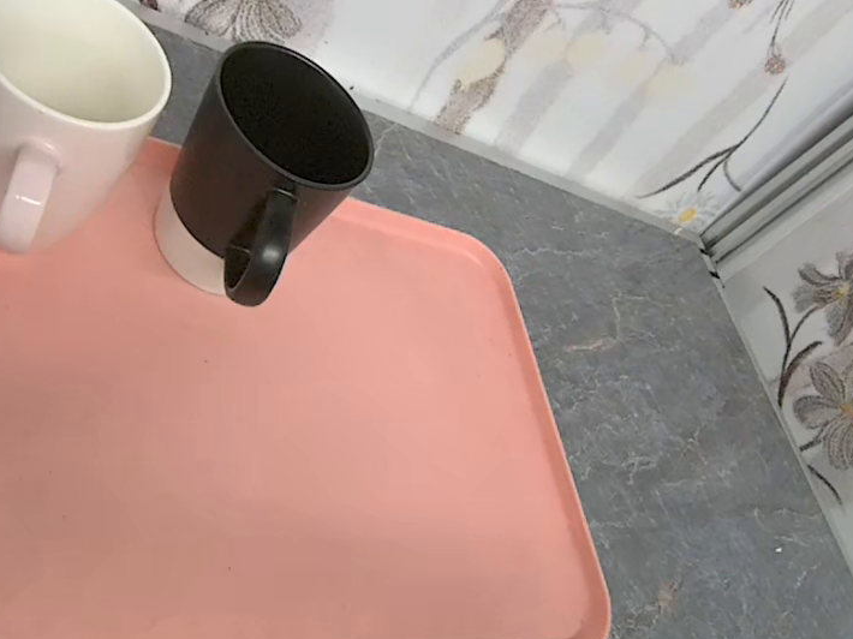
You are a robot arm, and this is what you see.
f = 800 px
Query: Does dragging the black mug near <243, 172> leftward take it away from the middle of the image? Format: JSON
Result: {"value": "yes"}
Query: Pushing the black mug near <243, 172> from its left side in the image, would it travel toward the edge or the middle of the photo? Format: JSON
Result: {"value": "the middle"}
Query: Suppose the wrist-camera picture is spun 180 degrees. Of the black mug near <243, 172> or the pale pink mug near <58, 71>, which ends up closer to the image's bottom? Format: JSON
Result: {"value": "the pale pink mug"}
